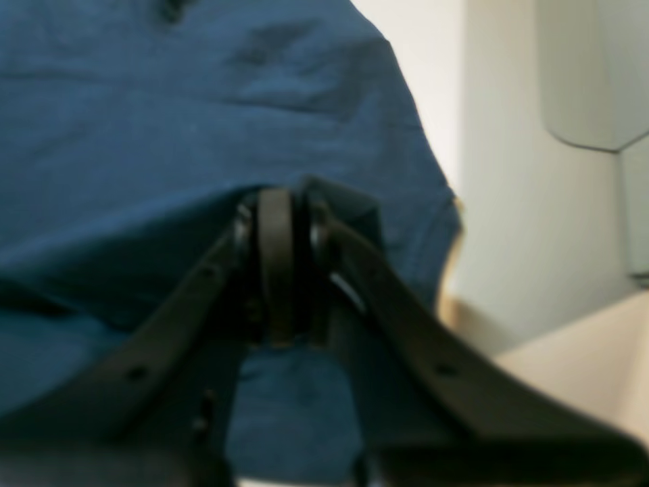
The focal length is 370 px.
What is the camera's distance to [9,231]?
21.7 cm

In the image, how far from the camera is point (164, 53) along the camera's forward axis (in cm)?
26.7

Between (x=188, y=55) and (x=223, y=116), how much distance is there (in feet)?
0.186

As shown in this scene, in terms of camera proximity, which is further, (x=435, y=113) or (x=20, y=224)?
(x=435, y=113)

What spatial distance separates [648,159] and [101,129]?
389 mm

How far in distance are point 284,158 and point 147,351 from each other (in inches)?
8.62

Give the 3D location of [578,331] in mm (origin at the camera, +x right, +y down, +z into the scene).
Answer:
(173, 60, 266)

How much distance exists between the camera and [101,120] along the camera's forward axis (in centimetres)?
24.7

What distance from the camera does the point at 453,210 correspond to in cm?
27.3

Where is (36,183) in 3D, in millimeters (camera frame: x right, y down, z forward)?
(-190, -40, 229)

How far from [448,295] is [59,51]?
12.84 inches

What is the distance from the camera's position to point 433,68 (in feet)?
1.000

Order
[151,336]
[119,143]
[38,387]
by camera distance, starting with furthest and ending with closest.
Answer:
[119,143] → [38,387] → [151,336]

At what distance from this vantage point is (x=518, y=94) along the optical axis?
1.024 ft

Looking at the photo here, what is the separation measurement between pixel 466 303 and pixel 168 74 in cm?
26.6

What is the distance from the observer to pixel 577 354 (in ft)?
0.857

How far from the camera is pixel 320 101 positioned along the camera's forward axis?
279mm

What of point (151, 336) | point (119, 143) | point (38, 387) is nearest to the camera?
point (151, 336)

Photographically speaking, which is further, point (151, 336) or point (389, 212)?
point (389, 212)

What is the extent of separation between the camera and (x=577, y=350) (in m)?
0.262

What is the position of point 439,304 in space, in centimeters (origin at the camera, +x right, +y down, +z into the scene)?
(7.6, 4.0, 25.4)

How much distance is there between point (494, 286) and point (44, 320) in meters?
0.278

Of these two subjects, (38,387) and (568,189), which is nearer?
(38,387)
